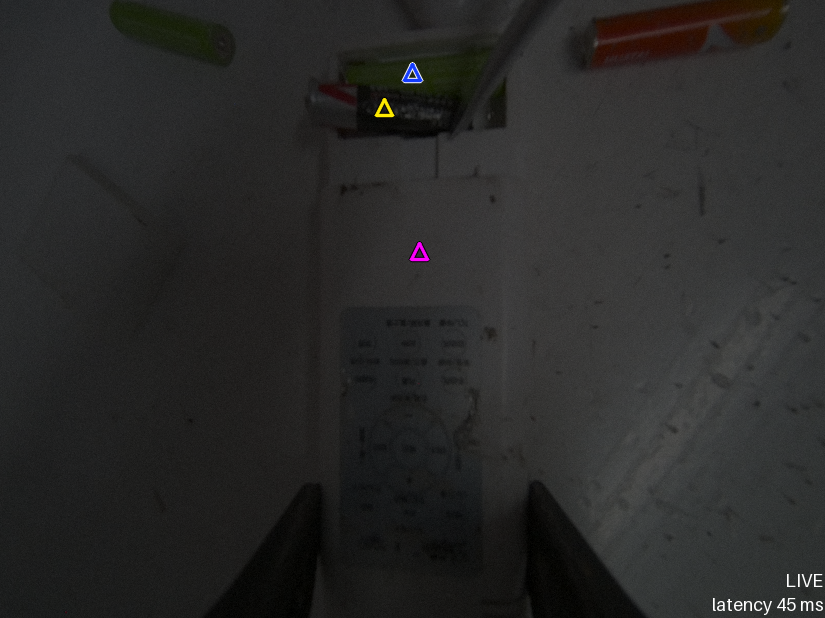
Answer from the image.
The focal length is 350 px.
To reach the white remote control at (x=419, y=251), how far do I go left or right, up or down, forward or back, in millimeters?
right by 0 millimeters, up by 60 millimeters and forward by 19 millimeters
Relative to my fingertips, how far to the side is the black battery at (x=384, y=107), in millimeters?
left by 8 millimeters
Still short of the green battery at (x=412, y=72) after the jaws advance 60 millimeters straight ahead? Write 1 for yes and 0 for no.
0
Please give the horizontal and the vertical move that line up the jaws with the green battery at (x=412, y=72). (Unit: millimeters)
left by 1 millimeter and up by 97 millimeters
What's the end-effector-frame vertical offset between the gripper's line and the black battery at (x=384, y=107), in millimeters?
up by 89 millimeters
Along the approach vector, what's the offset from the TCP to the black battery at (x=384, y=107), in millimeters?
roughly 36 millimeters
